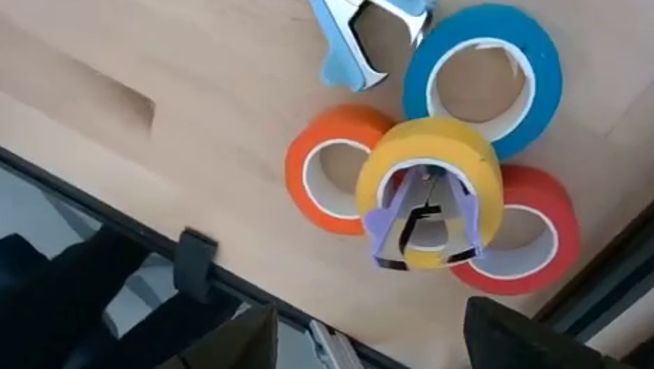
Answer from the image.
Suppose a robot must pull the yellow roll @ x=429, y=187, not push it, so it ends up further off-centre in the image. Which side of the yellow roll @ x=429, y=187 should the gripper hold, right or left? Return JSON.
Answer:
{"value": "right"}
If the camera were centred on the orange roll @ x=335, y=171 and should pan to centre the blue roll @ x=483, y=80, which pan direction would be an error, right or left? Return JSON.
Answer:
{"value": "left"}
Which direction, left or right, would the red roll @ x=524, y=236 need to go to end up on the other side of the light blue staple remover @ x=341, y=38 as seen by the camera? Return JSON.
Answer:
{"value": "left"}
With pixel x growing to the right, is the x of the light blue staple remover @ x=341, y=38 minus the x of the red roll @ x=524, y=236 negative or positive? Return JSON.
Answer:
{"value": "negative"}
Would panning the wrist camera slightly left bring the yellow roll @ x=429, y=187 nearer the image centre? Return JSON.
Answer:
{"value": "no"}
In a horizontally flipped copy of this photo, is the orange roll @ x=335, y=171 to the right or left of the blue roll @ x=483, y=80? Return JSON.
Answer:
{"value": "right"}
